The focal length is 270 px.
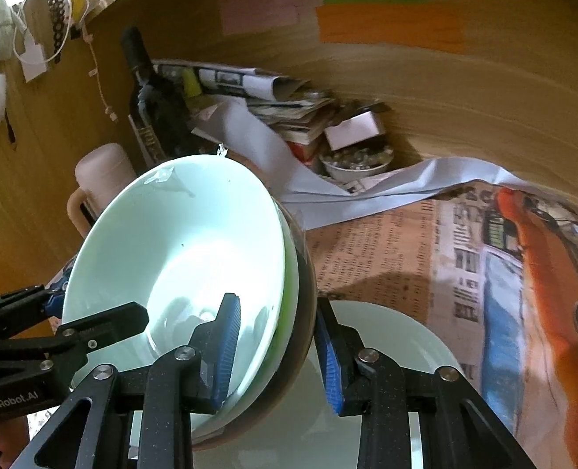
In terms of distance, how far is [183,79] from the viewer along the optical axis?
1.013 feet

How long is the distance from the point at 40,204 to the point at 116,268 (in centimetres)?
27.1

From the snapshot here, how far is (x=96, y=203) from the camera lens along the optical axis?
0.994 feet

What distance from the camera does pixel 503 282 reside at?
22.7cm

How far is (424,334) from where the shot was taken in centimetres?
17.3

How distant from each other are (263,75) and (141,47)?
15.8 cm

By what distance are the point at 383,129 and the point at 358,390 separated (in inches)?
14.40

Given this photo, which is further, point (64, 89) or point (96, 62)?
point (96, 62)

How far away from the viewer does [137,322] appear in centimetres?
12.9

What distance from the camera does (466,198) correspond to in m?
0.333

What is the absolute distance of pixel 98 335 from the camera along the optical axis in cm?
10.5

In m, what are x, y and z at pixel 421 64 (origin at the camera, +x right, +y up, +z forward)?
(0.187, 0.233, 0.289)

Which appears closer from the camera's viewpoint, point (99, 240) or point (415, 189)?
point (99, 240)

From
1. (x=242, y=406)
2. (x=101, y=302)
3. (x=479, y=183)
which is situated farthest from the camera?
(x=479, y=183)

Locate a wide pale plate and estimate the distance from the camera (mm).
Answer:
(324, 451), 147 mm

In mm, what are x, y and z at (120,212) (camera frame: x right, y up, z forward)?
(-108, 14, 151)

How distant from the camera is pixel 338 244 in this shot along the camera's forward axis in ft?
1.006

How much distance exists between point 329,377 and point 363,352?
0.045 feet
